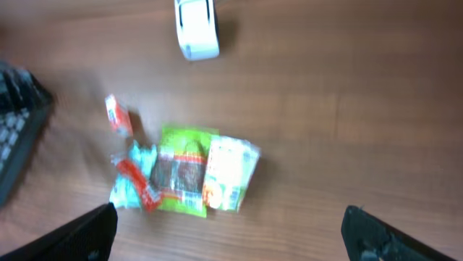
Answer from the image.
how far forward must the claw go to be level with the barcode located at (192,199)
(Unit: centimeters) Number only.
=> 26.1
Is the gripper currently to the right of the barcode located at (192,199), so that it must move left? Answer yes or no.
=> yes
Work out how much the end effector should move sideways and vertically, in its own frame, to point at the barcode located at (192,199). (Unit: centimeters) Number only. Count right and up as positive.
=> -6.9, -21.8
